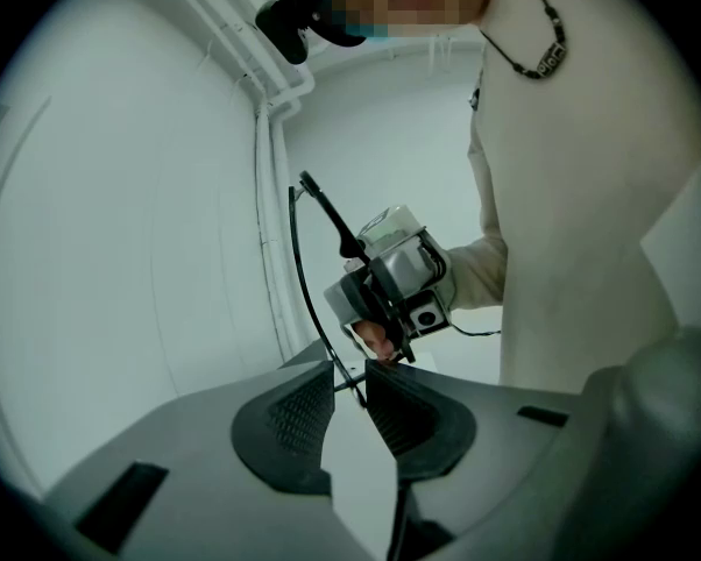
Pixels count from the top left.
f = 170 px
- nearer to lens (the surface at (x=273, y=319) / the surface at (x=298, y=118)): The surface at (x=273, y=319)
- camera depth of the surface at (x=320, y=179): 1034 millimetres
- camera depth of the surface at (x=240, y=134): 815 millimetres
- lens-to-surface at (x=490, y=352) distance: 828 millimetres
